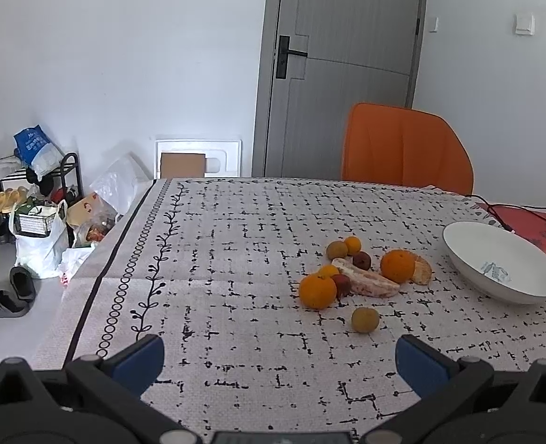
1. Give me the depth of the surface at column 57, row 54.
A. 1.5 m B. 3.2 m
A
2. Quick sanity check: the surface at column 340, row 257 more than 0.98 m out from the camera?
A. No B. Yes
A
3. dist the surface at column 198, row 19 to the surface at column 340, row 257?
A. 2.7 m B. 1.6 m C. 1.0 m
B
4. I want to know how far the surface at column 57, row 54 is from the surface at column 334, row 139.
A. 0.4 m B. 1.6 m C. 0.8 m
B
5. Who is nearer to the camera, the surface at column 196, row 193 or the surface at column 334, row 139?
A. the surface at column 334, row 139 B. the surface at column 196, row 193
B
